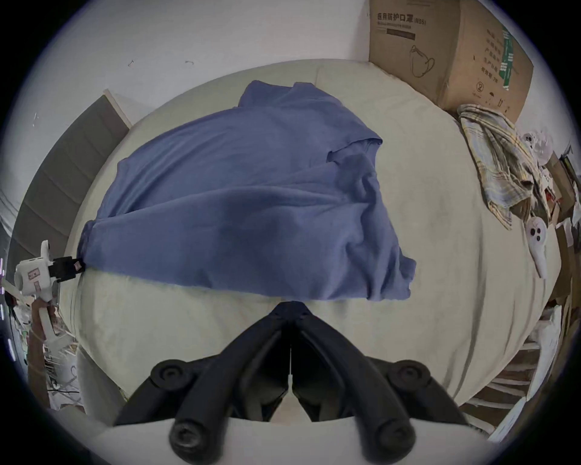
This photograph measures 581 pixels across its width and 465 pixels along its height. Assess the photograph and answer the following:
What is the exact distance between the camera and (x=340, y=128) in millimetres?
232

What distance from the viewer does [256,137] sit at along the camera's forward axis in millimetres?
246

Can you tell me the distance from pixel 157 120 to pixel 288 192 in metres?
0.750

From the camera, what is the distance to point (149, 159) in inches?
11.81

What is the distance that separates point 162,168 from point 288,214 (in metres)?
0.291

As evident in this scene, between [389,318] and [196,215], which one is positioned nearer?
[389,318]

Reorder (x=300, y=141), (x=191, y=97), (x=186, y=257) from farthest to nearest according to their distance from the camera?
(x=191, y=97) > (x=300, y=141) > (x=186, y=257)

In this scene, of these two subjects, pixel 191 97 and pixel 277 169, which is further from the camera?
pixel 191 97

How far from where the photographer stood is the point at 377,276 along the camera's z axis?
136mm

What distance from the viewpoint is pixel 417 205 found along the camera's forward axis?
16.3 cm

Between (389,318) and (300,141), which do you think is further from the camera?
(300,141)

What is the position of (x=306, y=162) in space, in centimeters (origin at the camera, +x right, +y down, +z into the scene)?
(2.1, -8.9, 20.5)

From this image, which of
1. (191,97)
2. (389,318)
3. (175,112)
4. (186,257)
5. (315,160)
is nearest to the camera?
(389,318)

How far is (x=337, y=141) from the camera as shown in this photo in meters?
0.217

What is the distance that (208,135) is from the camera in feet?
0.921

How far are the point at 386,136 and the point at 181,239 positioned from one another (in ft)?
1.081

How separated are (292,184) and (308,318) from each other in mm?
144

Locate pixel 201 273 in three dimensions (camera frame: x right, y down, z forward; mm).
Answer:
(-95, 43, 165)

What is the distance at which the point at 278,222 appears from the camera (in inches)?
6.57

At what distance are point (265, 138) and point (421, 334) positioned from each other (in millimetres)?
315

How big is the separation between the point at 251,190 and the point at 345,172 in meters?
0.112

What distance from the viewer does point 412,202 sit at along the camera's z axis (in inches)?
6.51

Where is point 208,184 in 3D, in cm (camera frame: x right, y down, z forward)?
(-11.3, -6.7, 21.4)
